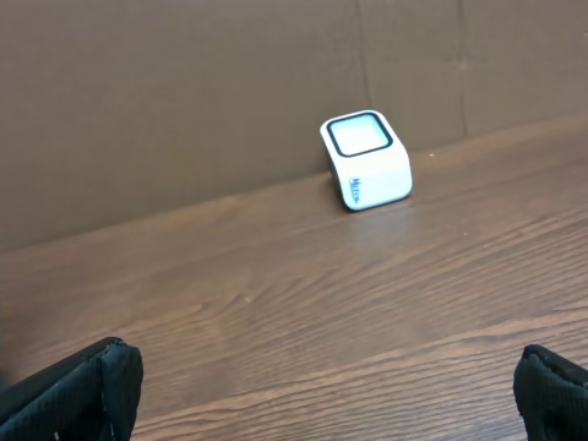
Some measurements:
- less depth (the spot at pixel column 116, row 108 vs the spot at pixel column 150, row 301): spot at pixel column 150, row 301
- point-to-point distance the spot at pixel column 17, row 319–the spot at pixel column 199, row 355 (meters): 0.258
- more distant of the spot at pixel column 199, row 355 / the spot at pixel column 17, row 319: spot at pixel column 17, row 319
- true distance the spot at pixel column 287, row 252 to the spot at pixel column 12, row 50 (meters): 0.452
